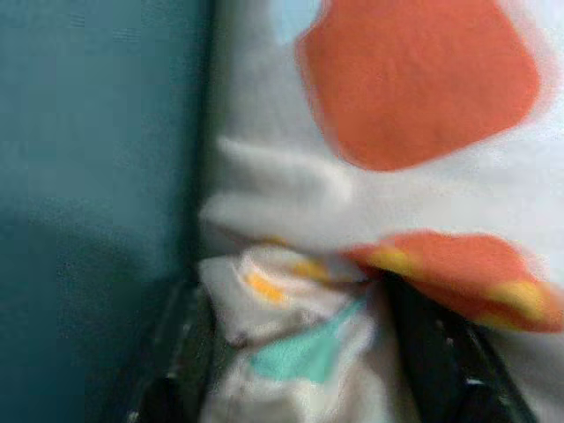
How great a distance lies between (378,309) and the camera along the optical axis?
0.083 metres

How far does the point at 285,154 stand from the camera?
83 millimetres

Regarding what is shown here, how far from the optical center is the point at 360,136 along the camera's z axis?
7.9cm

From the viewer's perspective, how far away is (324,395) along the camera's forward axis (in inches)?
2.85

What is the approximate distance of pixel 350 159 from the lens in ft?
0.261

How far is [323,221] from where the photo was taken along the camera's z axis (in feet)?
0.254

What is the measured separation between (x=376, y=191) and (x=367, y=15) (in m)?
0.042

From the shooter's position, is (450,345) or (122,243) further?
(122,243)

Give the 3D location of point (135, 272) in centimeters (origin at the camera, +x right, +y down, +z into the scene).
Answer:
(-4.0, 1.7, 9.7)

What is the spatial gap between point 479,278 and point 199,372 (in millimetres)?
58

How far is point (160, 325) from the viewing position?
71 millimetres

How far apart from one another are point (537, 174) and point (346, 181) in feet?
0.124

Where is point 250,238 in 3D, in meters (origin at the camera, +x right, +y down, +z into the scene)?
(-0.008, 0.006, 0.084)

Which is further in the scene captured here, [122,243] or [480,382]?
[122,243]

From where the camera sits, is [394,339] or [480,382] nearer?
[480,382]

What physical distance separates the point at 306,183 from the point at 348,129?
0.015 m

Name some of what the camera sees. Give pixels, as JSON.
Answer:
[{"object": "blue wall panel", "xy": [89, 177]}]

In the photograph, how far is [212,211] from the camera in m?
0.091
